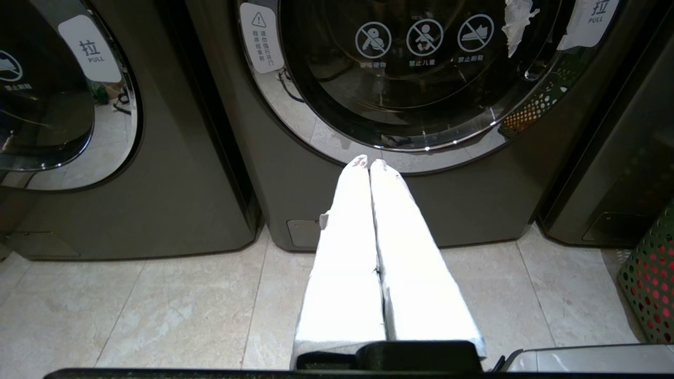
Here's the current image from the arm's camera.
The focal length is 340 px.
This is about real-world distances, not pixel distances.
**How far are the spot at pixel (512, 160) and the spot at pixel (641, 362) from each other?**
Around 0.368 m.

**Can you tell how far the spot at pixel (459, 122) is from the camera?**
Around 0.606 m.

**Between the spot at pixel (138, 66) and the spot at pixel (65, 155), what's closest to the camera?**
The spot at pixel (138, 66).

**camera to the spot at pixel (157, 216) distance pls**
Around 0.790 m.

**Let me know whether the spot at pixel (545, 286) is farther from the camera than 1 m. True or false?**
False.

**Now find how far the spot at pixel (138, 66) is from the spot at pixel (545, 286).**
Around 0.952 m.

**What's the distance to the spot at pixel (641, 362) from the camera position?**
Around 0.460 m.

